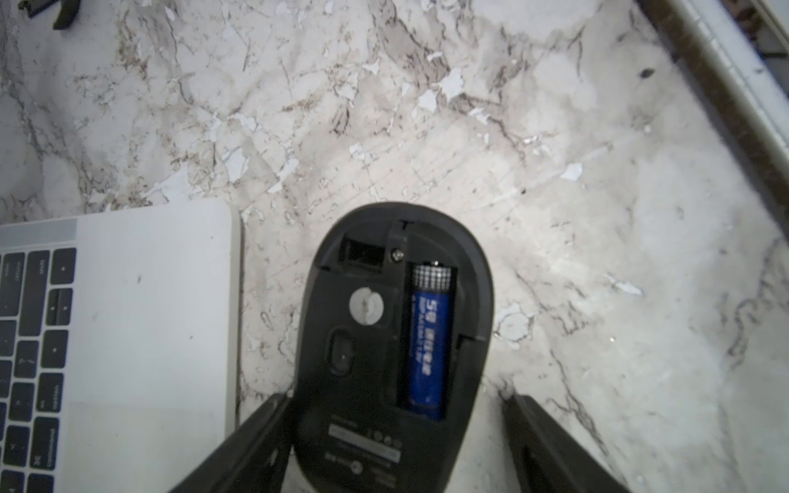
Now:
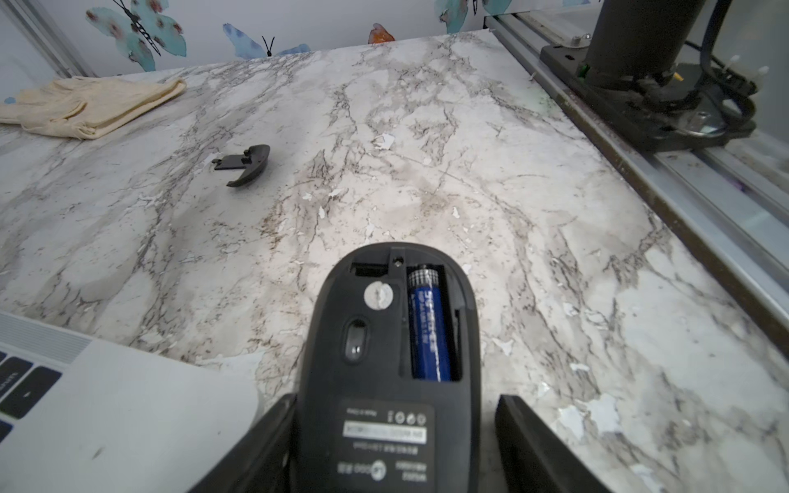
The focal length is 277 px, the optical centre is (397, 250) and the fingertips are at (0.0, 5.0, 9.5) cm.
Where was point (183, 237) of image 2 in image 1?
[57, 109]
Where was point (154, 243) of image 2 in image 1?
[36, 127]
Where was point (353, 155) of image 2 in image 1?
out of view
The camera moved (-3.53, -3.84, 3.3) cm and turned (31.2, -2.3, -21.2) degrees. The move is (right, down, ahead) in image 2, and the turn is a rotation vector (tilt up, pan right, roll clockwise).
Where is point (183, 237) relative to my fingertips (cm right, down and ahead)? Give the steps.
Same point in image 1: (57, 109)
Lens distortion: small, but non-square pixels can throw off triangulation
Depth by eye ≈ 17.9 cm
Right of the camera = (x - centre x) × depth / focal length = (183 - 397) × 17.9 / 277 = -13.8 cm
Down from the camera = (y - centre y) × depth / focal length = (237 - 250) × 17.9 / 277 = -0.8 cm
From the fingertips = (right, down, depth) - fingertips = (-13.8, -0.8, 17.9) - (0.0, 5.0, 9.5) = (-13.8, -5.8, 8.4) cm
Between the fingers? no
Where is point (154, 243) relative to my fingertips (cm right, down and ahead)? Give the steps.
Same point in image 1: (36, 127)
Lens distortion: small, but non-square pixels can throw off triangulation
Depth by eye ≈ 17.9 cm
Right of the camera = (x - centre x) × depth / focal length = (154 - 397) × 17.9 / 277 = -15.7 cm
Down from the camera = (y - centre y) × depth / focal length = (243 - 250) × 17.9 / 277 = -0.5 cm
From the fingertips = (right, down, depth) - fingertips = (-15.7, -0.5, 17.9) - (0.0, 5.0, 9.5) = (-15.7, -5.5, 8.4) cm
Between the fingers? no
